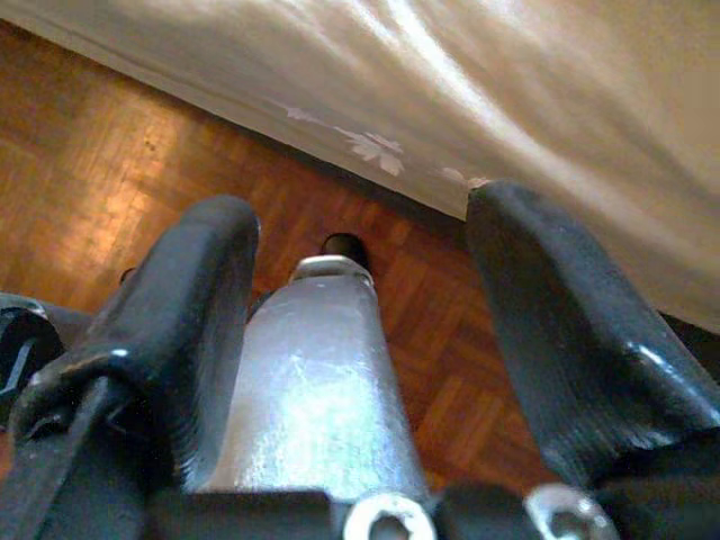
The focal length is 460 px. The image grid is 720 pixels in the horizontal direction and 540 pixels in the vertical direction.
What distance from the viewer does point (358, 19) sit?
0.744 feet

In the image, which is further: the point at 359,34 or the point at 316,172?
the point at 316,172

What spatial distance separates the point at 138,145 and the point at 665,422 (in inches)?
28.84

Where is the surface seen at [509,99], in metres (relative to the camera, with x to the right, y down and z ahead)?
(0.077, -0.084, 0.225)

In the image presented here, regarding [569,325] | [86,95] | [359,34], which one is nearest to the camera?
[569,325]

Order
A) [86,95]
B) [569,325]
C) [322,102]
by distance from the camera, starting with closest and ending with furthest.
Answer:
[569,325]
[322,102]
[86,95]

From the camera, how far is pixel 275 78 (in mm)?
313

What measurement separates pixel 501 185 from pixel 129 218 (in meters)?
0.70

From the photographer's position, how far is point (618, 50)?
19.1cm

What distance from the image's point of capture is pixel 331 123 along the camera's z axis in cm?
36.1

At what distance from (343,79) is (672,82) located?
167 millimetres

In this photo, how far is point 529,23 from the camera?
19.8 centimetres

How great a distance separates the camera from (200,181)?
66.9 centimetres

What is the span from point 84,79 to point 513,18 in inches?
26.77

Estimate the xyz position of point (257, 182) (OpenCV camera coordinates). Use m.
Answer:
(-0.147, -0.123, 0.668)

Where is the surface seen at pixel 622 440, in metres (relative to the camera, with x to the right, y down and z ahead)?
(0.035, 0.023, 0.059)

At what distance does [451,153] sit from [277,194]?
1.334ft

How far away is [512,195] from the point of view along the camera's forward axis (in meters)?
0.08

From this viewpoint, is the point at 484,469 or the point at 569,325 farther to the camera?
the point at 484,469

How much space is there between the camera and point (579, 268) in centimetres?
6.3

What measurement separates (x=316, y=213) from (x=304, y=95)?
0.35m

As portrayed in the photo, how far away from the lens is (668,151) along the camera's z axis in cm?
21.2
